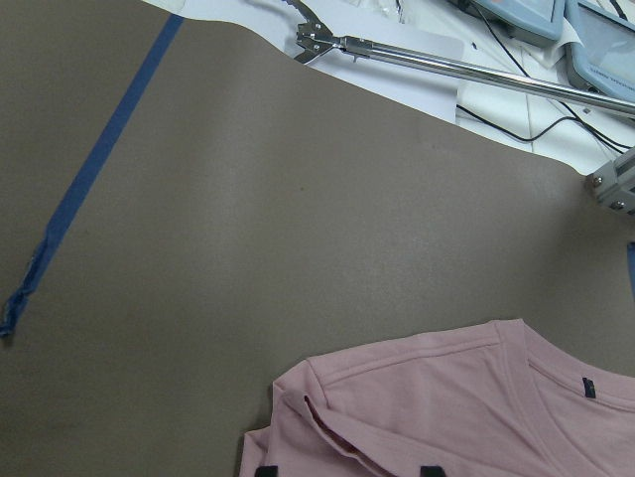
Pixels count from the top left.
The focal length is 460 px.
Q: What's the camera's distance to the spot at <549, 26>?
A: Approx. 668 millimeters.
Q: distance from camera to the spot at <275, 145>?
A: Approx. 315 millimeters.
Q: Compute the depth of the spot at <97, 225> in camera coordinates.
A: Approx. 249 millimeters.
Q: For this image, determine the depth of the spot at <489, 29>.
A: Approx. 676 millimeters.
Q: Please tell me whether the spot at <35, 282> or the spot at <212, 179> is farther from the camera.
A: The spot at <212, 179>.
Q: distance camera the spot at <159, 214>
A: Approx. 263 millimeters.
